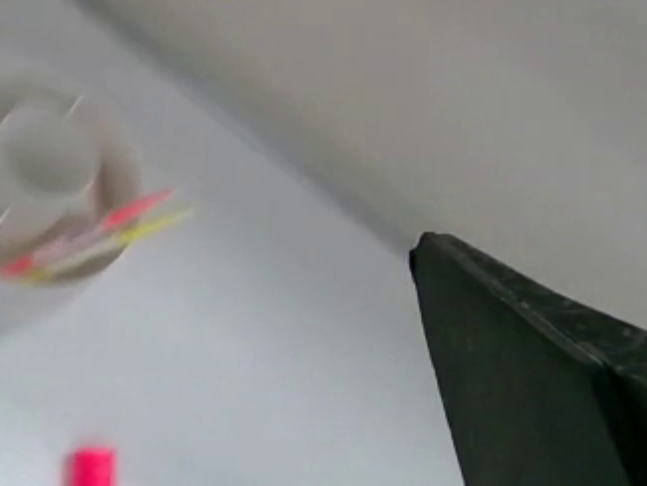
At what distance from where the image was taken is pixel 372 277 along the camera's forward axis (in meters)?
0.743

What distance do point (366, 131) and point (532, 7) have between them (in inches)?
7.52

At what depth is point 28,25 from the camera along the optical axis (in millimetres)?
597

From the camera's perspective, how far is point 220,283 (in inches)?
24.42

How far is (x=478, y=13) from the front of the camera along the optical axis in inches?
23.82

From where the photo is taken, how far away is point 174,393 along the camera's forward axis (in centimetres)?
55.5

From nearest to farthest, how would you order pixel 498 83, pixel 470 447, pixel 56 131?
pixel 470 447, pixel 56 131, pixel 498 83

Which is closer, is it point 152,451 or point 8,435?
point 8,435

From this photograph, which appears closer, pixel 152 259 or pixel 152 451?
pixel 152 451

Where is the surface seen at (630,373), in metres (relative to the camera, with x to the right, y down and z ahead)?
(0.031, 0.013, 0.086)

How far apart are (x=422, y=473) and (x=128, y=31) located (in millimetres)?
456

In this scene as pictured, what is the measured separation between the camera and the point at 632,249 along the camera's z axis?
753mm

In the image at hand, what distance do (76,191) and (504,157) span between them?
0.408 metres

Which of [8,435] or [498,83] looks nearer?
[8,435]

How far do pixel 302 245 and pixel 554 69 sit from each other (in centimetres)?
25.1

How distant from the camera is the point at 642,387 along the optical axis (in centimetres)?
8.1

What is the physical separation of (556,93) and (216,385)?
35.1 cm

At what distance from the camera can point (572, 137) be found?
0.673 meters

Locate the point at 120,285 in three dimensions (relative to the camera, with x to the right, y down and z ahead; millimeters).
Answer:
(-147, 31, 559)

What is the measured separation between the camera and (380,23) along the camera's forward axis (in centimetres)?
63.2

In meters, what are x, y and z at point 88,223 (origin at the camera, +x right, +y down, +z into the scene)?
(-0.141, -0.012, 0.456)

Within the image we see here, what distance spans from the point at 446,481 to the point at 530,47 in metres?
0.361

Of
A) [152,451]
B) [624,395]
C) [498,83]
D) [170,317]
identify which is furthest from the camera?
[498,83]
